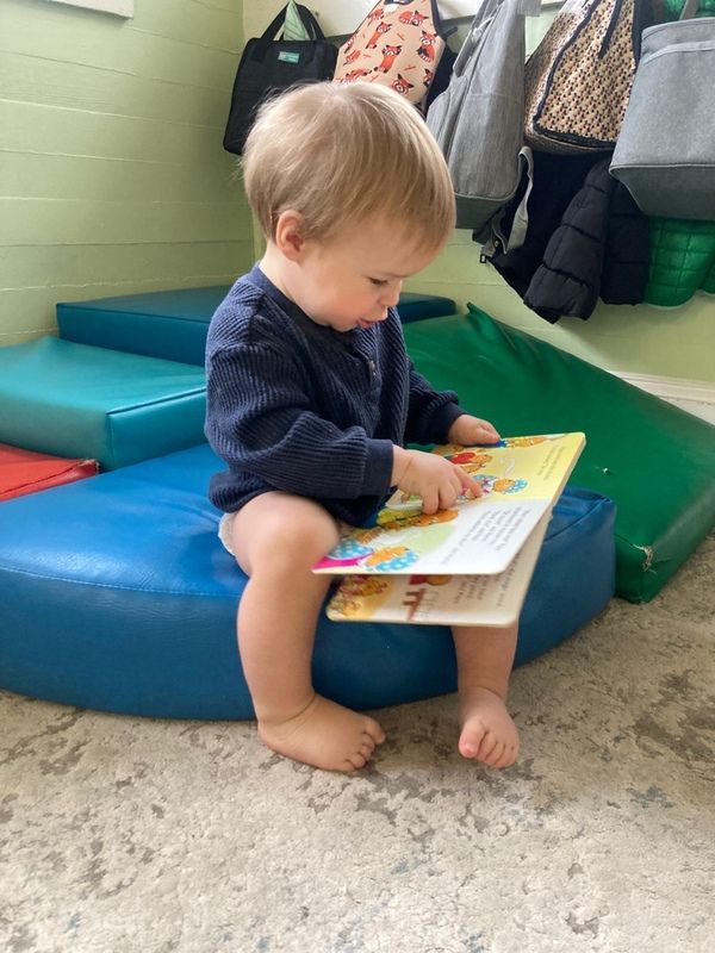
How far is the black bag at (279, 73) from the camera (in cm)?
216.2
